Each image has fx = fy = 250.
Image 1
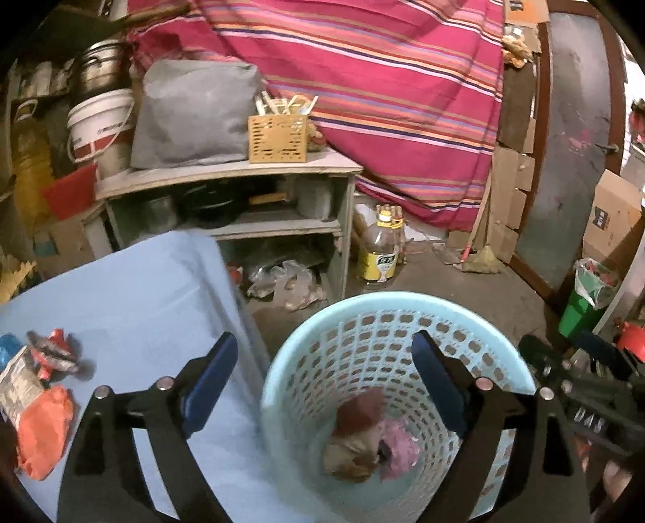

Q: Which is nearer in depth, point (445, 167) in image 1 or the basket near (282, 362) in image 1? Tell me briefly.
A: The basket near (282, 362) in image 1, I think.
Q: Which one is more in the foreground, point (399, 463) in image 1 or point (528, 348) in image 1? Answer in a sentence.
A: Point (528, 348) in image 1 is closest.
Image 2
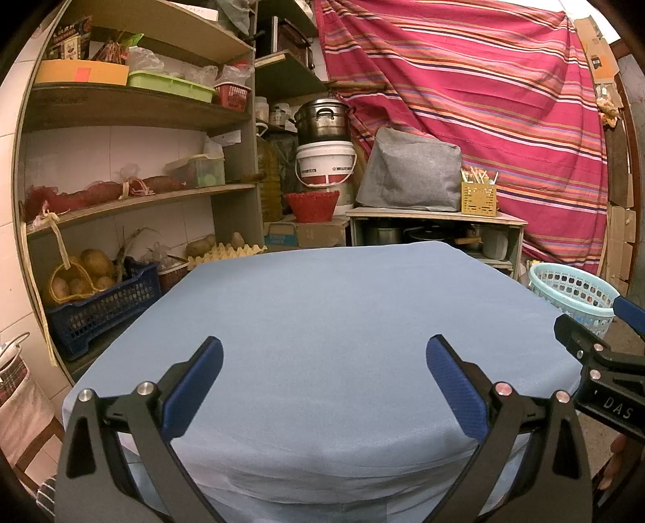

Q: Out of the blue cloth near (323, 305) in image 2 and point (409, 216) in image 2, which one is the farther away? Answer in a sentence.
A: I think point (409, 216) in image 2.
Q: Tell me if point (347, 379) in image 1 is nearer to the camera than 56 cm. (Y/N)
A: Y
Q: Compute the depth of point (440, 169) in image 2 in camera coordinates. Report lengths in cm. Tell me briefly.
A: Around 90.3 cm.
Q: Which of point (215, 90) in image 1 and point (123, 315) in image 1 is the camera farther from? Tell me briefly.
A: Point (215, 90) in image 1, by depth.
